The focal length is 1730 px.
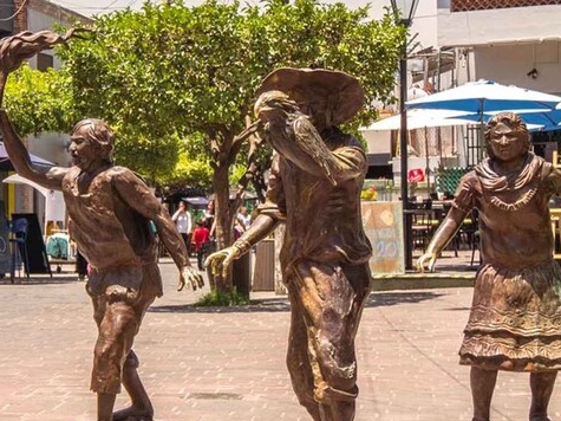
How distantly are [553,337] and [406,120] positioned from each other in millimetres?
16031

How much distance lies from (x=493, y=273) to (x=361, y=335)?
6.37 meters

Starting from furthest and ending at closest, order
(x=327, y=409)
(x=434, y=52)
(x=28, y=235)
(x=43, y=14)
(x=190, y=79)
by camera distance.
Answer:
(x=43, y=14) → (x=434, y=52) → (x=28, y=235) → (x=190, y=79) → (x=327, y=409)

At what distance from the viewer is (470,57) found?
3356 cm

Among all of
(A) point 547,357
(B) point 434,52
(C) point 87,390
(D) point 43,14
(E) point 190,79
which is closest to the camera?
(A) point 547,357

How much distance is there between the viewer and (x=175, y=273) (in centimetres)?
2808

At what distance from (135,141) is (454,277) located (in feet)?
14.8

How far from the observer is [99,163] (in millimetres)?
9547

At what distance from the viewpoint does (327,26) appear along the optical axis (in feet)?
63.3

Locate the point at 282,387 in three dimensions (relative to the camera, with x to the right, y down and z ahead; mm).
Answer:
(15, 1171, 11526)

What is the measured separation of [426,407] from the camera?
1049 centimetres

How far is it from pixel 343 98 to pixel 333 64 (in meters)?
11.4

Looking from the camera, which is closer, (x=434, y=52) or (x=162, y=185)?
(x=434, y=52)

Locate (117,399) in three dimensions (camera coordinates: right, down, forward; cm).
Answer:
(-103, 119, 1093)

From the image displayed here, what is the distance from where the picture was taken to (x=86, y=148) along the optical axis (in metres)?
9.48

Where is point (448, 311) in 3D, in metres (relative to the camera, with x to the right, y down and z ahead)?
(1.74, 1.05, 18.25)

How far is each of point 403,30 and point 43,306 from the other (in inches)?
207

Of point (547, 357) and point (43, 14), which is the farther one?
point (43, 14)

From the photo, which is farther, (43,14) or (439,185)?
(43,14)

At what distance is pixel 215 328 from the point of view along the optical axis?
54.8 ft

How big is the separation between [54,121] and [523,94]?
12083 millimetres

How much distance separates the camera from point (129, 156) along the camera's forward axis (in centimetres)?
4424

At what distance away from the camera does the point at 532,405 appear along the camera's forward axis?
30.9ft
